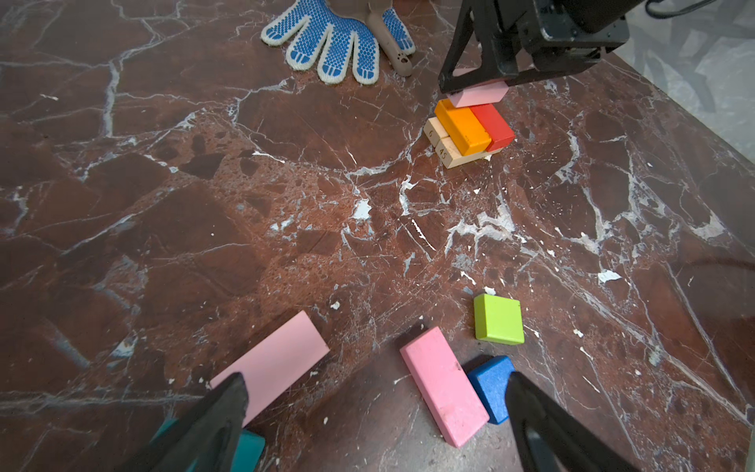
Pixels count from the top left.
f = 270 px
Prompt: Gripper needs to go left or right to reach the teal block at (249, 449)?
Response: Left

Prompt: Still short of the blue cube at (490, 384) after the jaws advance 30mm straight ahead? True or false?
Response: True

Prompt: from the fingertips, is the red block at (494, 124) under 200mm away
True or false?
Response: False

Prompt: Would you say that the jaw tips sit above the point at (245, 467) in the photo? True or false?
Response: True

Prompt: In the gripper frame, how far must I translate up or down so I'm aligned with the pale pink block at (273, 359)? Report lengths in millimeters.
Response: Down: 44mm

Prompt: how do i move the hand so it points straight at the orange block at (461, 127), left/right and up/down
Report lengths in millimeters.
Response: Right: 84mm, up: 60mm

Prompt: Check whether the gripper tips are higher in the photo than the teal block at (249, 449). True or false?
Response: True

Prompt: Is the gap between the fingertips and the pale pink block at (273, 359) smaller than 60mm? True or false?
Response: False

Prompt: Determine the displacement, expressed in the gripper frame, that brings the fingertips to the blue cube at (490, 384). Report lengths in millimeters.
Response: Right: 77mm, down: 75mm, forward: 54mm

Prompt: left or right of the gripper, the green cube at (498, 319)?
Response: Right

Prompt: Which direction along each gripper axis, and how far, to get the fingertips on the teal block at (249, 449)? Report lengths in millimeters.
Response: Left: 68mm, down: 73mm, forward: 18mm

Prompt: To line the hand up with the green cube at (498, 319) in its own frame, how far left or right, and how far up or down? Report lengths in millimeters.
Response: Right: 93mm, down: 53mm

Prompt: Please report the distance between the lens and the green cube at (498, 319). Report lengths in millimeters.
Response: About 197mm

